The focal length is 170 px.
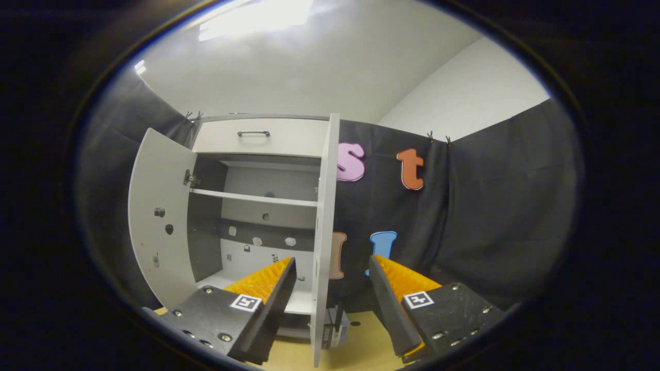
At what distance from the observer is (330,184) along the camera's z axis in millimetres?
223

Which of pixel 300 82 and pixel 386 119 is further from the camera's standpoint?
pixel 386 119

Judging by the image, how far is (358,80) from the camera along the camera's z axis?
1.651 m

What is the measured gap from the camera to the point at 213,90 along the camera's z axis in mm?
1467

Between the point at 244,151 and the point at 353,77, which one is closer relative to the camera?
the point at 244,151

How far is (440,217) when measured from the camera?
0.793m

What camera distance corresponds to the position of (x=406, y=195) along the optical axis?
82.8 centimetres

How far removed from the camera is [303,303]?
1.710 ft

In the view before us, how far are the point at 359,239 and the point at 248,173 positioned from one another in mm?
652

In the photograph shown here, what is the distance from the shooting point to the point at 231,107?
77.56 inches

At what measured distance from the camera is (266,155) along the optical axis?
47.3 cm

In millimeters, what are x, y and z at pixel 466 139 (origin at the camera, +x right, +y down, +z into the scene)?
(837, -348, 729)

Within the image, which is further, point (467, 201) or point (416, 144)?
point (416, 144)

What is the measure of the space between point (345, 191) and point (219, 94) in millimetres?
2397

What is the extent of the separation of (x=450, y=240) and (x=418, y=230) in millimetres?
225

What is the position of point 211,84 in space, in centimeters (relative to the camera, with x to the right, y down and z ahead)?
(-158.0, -157.4, 133.0)

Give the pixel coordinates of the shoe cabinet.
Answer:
[258, 205]

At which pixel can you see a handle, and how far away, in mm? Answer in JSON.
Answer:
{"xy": [253, 133], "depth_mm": 476}

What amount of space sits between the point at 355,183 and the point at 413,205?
35.4cm
